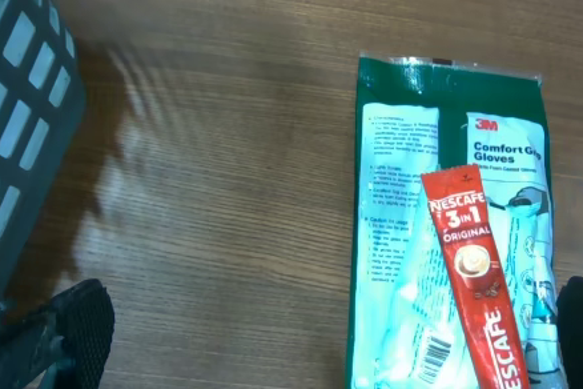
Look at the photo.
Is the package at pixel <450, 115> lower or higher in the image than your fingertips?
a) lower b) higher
b
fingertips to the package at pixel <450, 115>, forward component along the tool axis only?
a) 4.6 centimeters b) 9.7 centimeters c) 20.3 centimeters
c
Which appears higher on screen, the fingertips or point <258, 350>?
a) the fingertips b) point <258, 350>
a
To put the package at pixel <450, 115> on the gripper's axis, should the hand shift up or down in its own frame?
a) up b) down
b
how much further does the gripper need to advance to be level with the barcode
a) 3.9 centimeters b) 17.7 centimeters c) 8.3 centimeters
c
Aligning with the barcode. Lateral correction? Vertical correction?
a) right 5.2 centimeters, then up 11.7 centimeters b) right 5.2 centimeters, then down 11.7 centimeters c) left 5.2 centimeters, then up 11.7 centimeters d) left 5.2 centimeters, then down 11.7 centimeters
b
